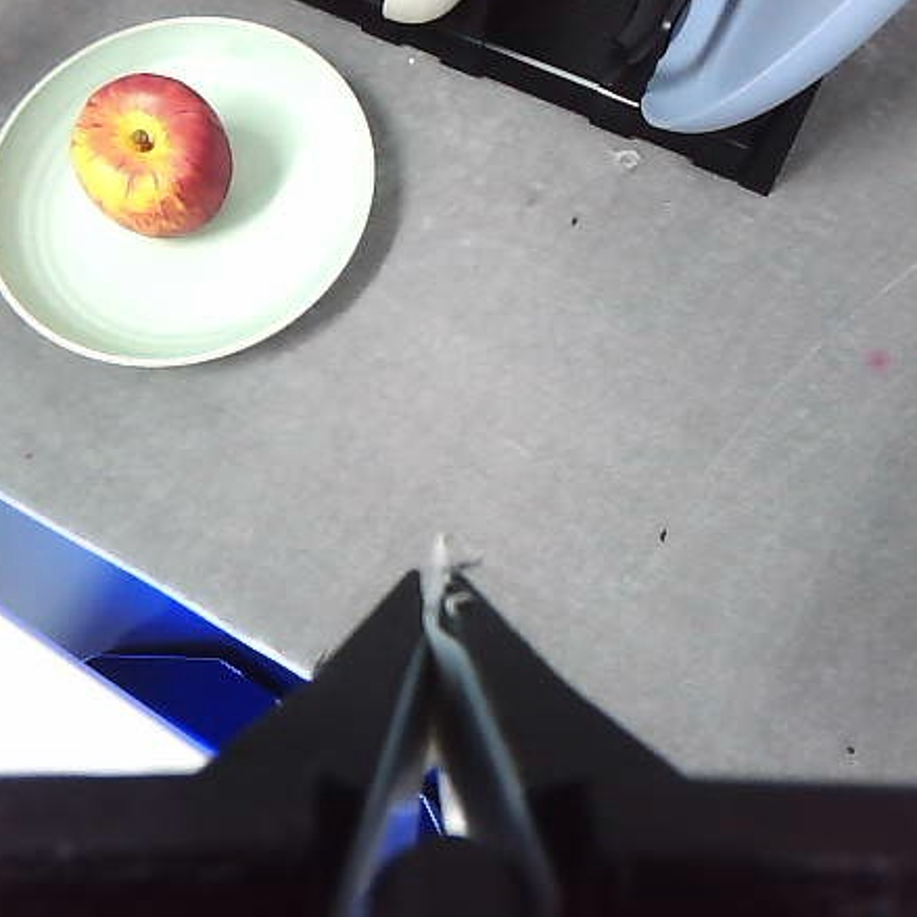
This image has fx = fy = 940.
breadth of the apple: 2.8 inches.
